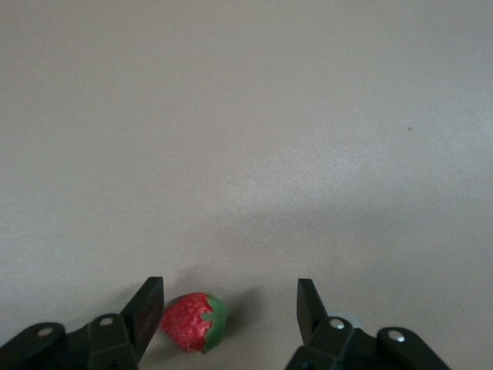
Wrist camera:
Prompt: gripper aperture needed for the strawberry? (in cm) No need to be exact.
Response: Roughly 3 centimeters.

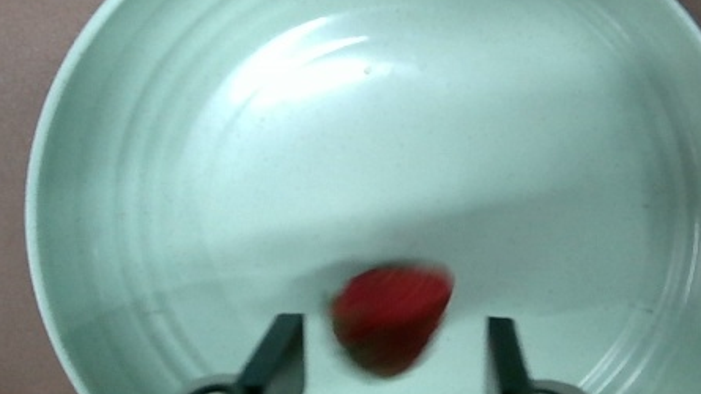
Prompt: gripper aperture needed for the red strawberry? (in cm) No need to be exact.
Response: Roughly 3 centimeters.

